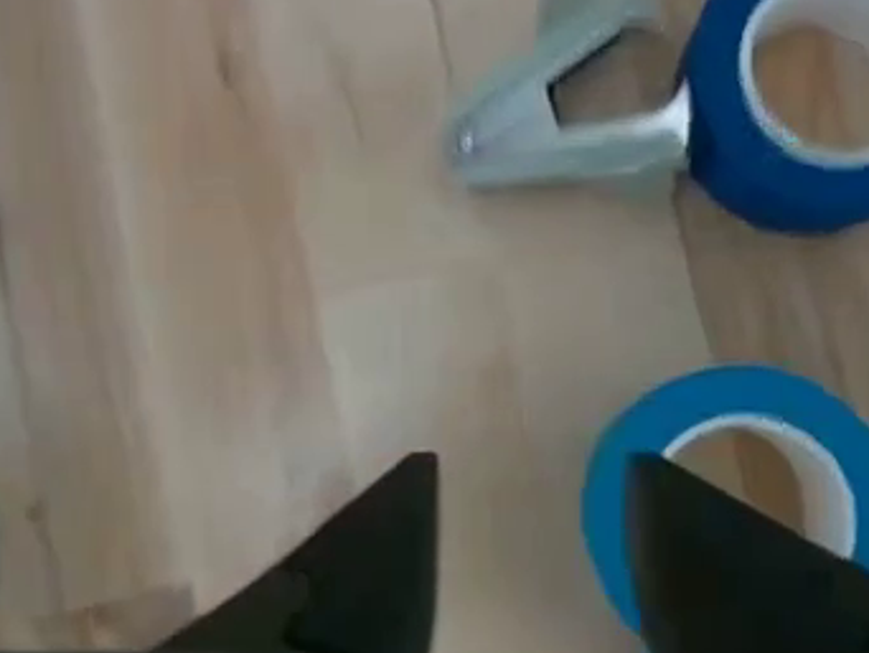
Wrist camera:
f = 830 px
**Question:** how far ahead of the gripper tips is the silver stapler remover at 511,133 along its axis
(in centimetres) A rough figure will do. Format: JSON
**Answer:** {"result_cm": 10}

